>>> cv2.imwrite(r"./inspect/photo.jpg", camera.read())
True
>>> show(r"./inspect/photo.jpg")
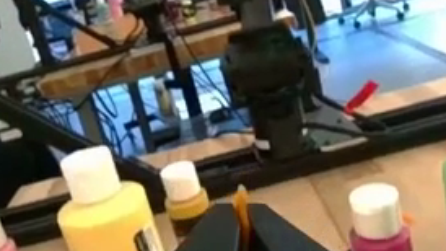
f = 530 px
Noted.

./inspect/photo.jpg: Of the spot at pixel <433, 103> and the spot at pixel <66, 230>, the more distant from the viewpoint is the spot at pixel <433, 103>.
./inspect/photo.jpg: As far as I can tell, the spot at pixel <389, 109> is 65.0 centimeters from the camera.
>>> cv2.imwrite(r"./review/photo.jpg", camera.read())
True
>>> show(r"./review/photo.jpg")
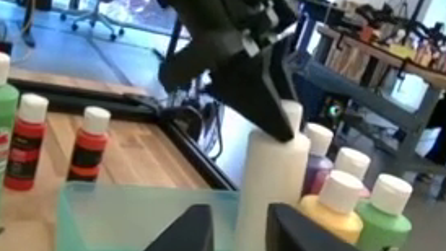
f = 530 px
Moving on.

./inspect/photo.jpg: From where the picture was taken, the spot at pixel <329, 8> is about 465.5 centimeters away.
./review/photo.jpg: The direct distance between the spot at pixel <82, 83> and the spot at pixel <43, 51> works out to 313.2 centimeters.
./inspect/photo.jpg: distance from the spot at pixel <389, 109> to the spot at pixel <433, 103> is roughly 5.7 centimeters
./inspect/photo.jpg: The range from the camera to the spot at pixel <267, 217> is 9.8 centimeters.
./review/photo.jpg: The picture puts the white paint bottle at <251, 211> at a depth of 43.4 centimeters.
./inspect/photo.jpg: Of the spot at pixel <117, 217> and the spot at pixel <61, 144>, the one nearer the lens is the spot at pixel <117, 217>.
